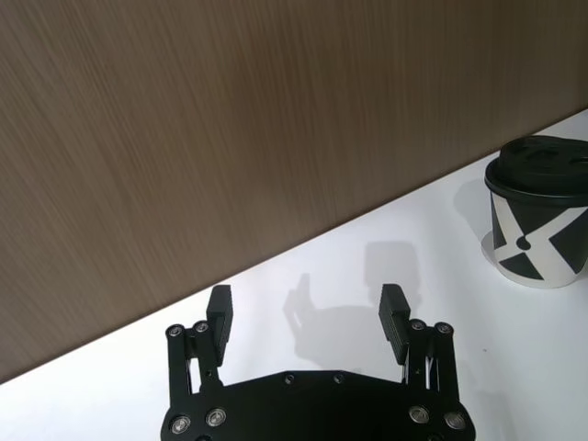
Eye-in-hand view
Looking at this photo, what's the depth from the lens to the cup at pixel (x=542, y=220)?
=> 260 mm
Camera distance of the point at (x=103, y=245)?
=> 330 mm
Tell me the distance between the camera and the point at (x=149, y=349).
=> 308 mm
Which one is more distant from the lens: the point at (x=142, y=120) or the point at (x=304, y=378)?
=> the point at (x=142, y=120)
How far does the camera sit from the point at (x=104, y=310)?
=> 354 mm
